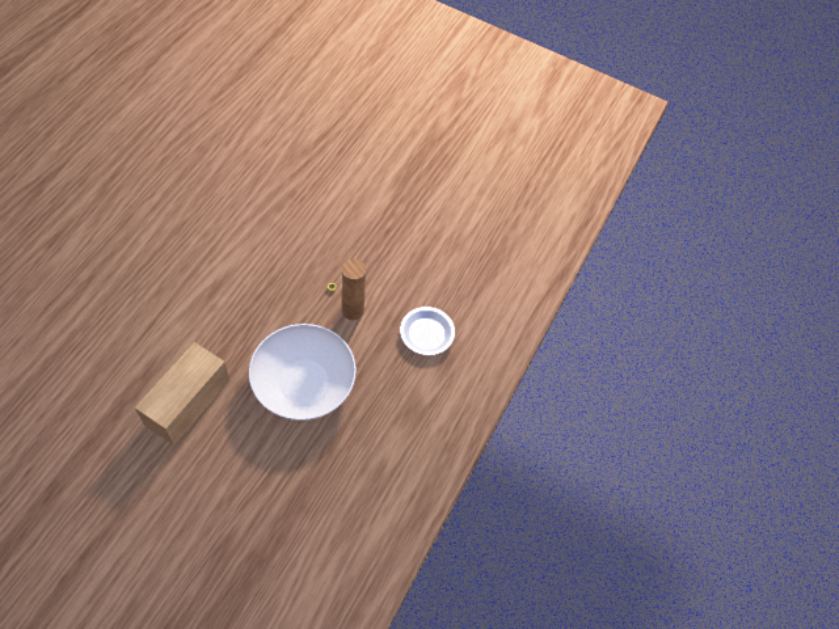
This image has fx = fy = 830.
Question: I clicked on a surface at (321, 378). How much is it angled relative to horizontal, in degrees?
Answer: 2 degrees

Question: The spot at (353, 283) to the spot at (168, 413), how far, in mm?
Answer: 224 millimetres

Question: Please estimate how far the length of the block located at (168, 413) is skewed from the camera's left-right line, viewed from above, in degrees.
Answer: 57 degrees

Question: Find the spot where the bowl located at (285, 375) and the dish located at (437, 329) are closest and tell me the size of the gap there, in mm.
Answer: 65 millimetres

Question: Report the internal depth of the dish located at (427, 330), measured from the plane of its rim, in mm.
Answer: 7 millimetres

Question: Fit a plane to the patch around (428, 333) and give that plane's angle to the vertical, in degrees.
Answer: 90 degrees

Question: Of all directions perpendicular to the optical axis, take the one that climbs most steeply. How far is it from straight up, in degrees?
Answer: 60 degrees

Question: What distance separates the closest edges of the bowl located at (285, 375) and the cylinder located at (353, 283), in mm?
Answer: 36 millimetres

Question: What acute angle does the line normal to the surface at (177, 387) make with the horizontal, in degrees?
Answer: 90 degrees

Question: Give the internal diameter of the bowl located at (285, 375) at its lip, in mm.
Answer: 107 millimetres

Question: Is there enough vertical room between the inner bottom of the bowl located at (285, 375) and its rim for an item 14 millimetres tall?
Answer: Yes

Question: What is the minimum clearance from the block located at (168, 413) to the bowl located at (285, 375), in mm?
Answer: 23 millimetres

